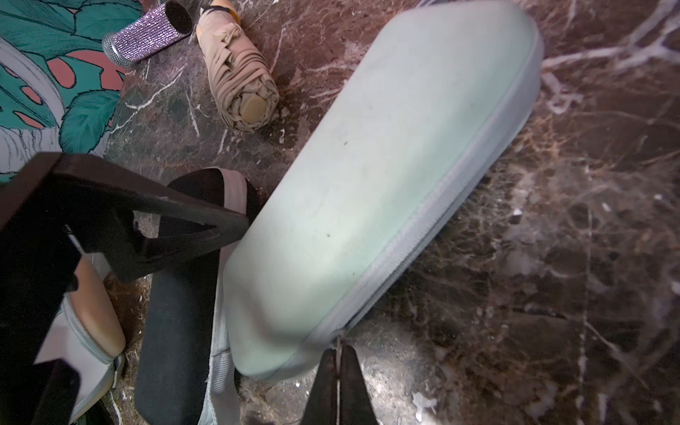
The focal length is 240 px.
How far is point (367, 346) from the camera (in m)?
0.136
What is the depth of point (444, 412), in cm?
11.2
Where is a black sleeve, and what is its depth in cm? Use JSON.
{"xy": [180, 330], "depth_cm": 16.0}
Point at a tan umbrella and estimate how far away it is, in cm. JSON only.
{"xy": [235, 74], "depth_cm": 18.5}
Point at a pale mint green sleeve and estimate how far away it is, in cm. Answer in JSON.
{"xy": [367, 177], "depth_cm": 9.1}
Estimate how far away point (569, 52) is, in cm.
10.8
